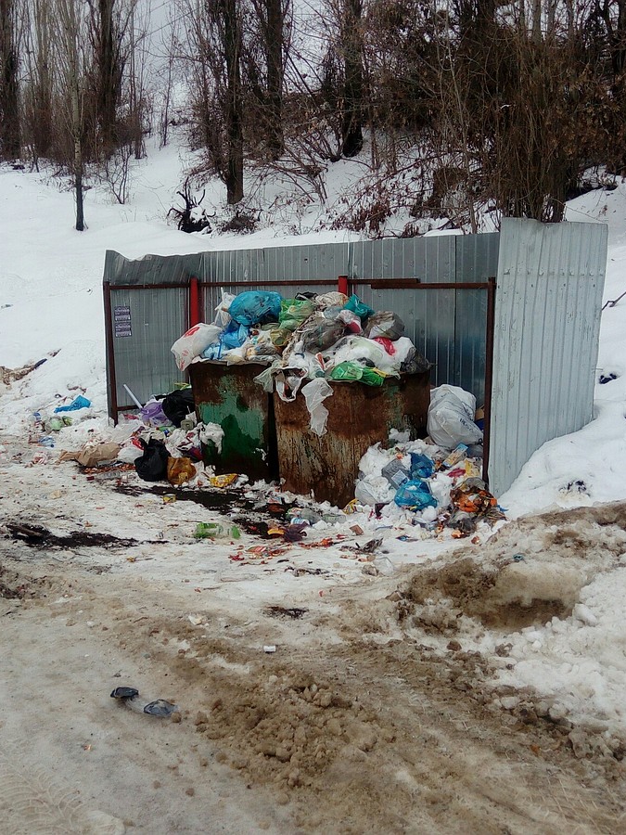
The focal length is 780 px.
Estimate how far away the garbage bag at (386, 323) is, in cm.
644.1
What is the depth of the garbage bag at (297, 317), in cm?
714.8
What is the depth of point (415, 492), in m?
5.824
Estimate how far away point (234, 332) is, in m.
7.652
